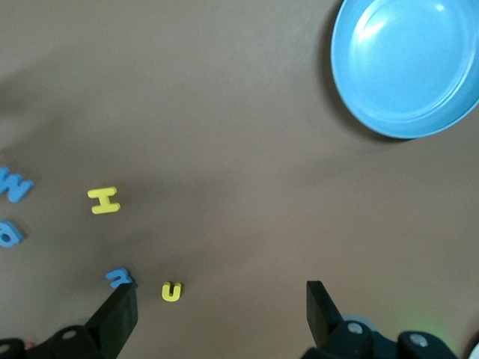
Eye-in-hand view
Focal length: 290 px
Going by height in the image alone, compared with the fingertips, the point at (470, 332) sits lower.
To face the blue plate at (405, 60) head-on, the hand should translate 20.3 cm to the right and 17.9 cm up.
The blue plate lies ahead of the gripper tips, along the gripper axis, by 19.0 cm.
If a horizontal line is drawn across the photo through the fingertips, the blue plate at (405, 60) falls above it.
